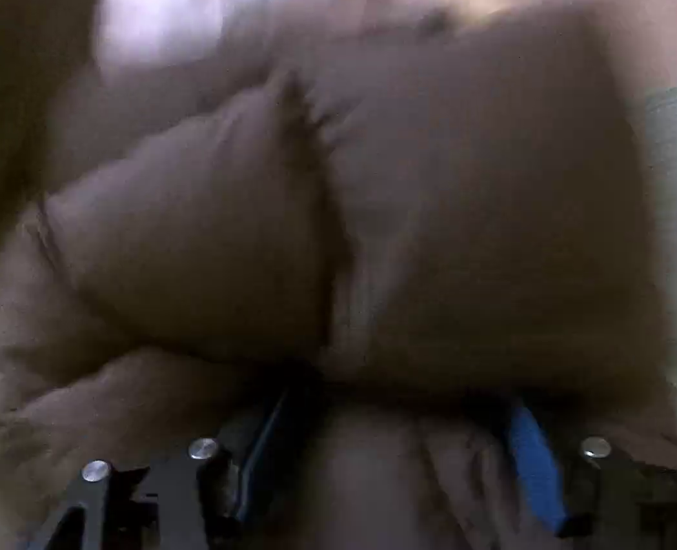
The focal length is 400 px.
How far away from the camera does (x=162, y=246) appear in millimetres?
107

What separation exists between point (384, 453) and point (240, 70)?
0.485 feet

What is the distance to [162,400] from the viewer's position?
10.1 cm

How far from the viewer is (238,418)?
90 mm

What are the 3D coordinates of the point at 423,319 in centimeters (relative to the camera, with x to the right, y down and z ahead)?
(2.0, 1.1, 9.4)

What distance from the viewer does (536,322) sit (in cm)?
8.8

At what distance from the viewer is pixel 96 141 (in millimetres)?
151

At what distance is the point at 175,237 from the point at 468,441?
9.7 centimetres

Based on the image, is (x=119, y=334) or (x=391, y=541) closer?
(x=391, y=541)

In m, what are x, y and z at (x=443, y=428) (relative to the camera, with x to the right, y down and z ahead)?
(0.027, 0.041, 0.098)

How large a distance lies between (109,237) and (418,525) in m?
0.117

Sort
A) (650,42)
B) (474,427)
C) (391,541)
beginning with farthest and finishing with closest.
1. (650,42)
2. (474,427)
3. (391,541)

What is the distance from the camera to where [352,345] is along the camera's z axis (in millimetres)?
101

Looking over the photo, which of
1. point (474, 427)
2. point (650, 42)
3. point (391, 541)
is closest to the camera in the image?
point (391, 541)

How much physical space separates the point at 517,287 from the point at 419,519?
0.195ft

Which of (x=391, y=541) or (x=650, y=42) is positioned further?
(x=650, y=42)

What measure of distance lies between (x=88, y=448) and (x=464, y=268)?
0.111 metres

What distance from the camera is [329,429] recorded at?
0.103m

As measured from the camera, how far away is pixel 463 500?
80 millimetres

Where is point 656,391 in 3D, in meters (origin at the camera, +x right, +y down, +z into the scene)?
(0.090, 0.035, 0.084)

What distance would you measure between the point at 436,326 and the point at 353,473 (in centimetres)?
4.2

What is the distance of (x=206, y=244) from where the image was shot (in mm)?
105

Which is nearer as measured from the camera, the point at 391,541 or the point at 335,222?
the point at 391,541
